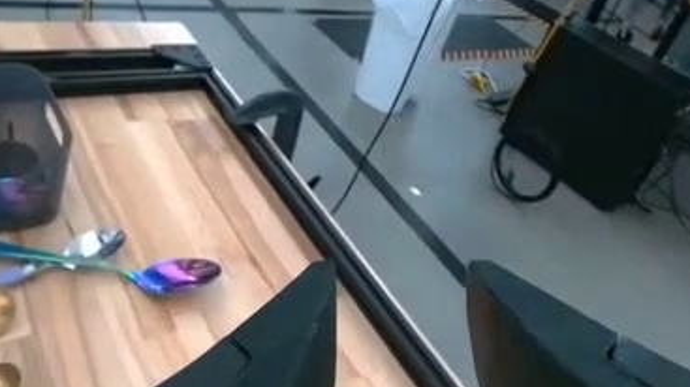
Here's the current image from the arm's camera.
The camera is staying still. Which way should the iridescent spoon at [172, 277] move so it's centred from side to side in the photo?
right
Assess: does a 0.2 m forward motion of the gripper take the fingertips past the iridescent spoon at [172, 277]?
no
